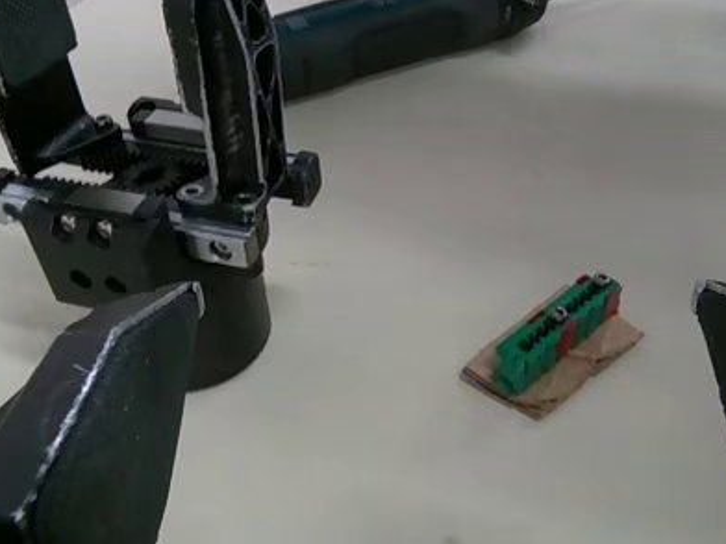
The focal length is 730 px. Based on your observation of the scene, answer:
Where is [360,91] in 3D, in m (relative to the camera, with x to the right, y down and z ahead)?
(-0.001, -0.083, 0.335)

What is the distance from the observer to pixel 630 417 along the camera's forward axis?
0.198 m

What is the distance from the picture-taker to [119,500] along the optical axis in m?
0.074

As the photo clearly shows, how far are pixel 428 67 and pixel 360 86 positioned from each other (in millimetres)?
37

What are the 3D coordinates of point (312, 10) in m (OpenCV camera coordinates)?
(-0.022, -0.115, 0.318)

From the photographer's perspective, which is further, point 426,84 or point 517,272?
point 426,84

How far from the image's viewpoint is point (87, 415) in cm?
6.8

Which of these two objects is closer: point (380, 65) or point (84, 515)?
point (84, 515)

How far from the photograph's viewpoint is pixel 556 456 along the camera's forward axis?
0.191 m

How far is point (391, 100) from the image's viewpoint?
1.074 feet

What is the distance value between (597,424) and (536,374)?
2.1cm

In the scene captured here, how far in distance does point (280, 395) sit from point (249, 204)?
0.065 meters

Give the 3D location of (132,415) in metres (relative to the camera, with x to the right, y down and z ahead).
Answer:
(-0.024, 0.015, 0.078)

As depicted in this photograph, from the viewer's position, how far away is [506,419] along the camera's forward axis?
200 mm

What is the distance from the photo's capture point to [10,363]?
0.225 m

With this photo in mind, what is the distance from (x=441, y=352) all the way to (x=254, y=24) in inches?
4.30

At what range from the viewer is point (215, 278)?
0.616 ft

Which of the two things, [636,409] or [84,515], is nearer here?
[84,515]

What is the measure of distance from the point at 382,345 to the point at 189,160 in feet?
0.257

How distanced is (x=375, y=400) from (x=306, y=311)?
0.138 feet

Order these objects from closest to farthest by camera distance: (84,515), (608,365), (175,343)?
(84,515) → (175,343) → (608,365)

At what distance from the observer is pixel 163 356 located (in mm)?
88

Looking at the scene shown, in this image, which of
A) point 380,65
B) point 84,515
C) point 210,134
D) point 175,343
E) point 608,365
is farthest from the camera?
point 380,65
